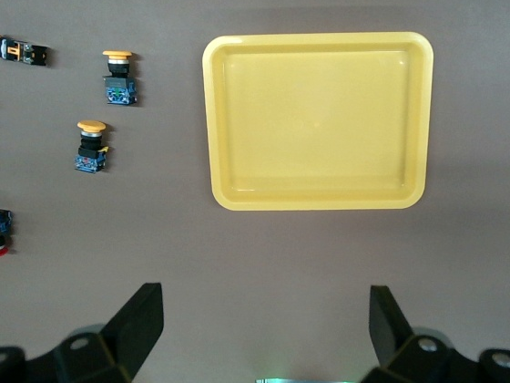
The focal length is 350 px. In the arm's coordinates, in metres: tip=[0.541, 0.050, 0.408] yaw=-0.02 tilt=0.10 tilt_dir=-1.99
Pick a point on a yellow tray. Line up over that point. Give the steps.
Yellow tray: at (319, 37)
Spot straight below the gripper: (294, 150)
Error right in the image ≈ 0.038 m
Error up in the image ≈ 0.167 m
Image right, in the arm's axes = (cos(yaw), sin(yaw)) = (cos(-0.02), sin(-0.02)) = (1.000, -0.020)
Image up, in the arm's axes = (-sin(yaw), cos(yaw)) = (0.020, 1.000)
Move = error right * image right + error up * image up = 0.038 * (1.000, -0.020) + 0.167 * (0.020, 1.000) = (0.041, 0.166) m
Goal = tip + move = (0.541, 0.050) + (0.041, 0.166) = (0.582, 0.216) m
Distance to move = sqrt(0.041^2 + 0.166^2) = 0.171 m
Lined up to begin with (within 0.02 m)? 0.171 >= 0.02, so no
